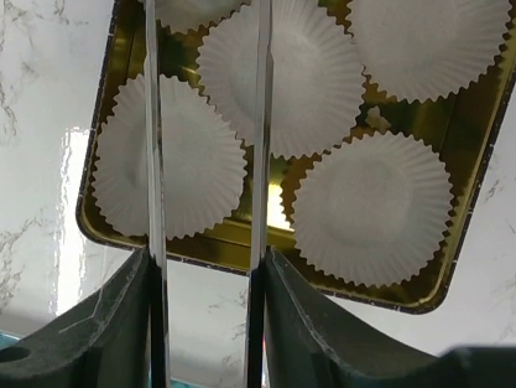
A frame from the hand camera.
**Question:** If the white paper cup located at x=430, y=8 gets towed away from the middle of the image, which side goes first, left or right?
**Answer:** Right

**Question:** To push the white paper cup toward the gripper, which side of it should your hand go on, right or left, as seen from the camera?
**Answer:** Right

**Question:** Which half of a mirrored copy of this photo contains the part of the tray located at x=459, y=124, left or right?
**Answer:** Left

**Question:** If the image were mistakenly rotated a full 360 degrees, which side of centre would the tray located at x=459, y=124 land on, left or right?
**Answer:** Right

